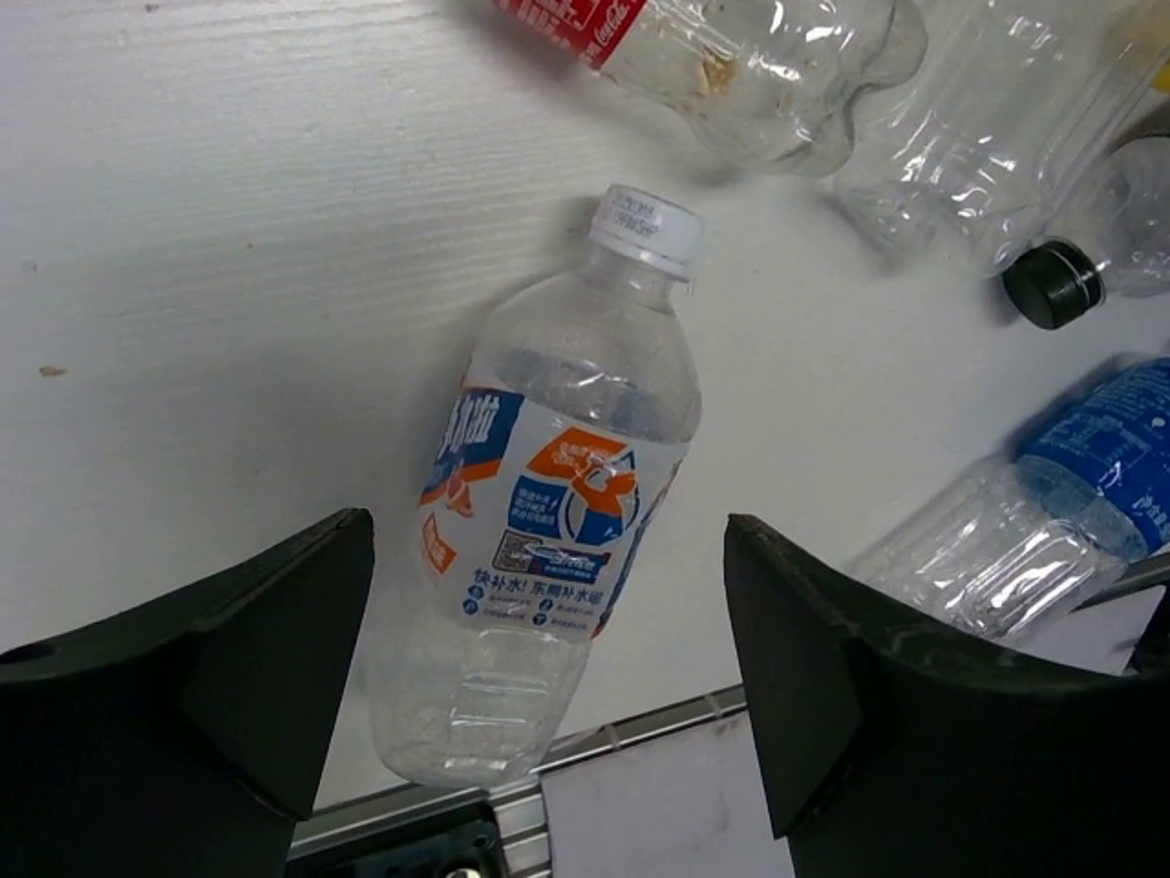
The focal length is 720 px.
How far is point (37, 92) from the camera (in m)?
0.175
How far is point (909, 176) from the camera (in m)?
0.220
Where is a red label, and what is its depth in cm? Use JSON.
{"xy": [591, 28], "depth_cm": 16.4}
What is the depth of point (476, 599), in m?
0.203
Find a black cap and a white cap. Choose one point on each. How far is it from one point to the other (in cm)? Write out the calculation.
Black cap: at (1053, 284), depth ≈ 26.8 cm
White cap: at (655, 233), depth ≈ 18.9 cm
Difference in the image plane ≈ 16.0 cm
Depth difference = 26.8 - 18.9 = 7.9 cm
Total distance = sqrt(difference in the image plane^2 + depth difference^2) = sqrt(16.0^2 + 7.9^2) = 17.8 cm
